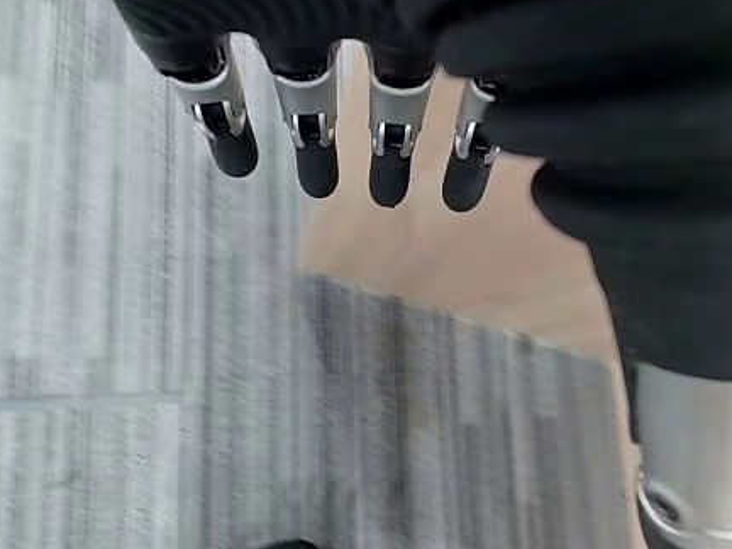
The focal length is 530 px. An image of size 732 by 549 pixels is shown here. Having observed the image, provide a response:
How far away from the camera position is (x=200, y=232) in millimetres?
616

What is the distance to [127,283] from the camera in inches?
23.04

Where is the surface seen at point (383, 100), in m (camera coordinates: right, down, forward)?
(0.005, -0.046, 0.146)

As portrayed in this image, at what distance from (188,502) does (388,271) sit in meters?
0.322

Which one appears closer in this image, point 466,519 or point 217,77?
point 217,77

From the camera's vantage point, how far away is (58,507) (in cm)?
51.5

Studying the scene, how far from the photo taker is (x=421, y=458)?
0.601 metres

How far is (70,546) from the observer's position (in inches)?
20.01

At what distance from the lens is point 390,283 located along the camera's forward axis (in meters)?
0.586

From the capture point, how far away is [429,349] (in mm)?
636

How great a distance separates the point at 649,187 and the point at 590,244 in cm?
1.3

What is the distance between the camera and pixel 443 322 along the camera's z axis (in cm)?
64.7

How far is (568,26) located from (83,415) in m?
0.606

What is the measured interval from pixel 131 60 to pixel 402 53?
64.6cm

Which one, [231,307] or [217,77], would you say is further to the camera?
[231,307]

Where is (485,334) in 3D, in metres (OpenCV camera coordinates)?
(0.148, 0.075, 0.654)

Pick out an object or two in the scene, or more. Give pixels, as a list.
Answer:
- grey carpet [0,309]

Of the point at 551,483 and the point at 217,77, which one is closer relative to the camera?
the point at 217,77
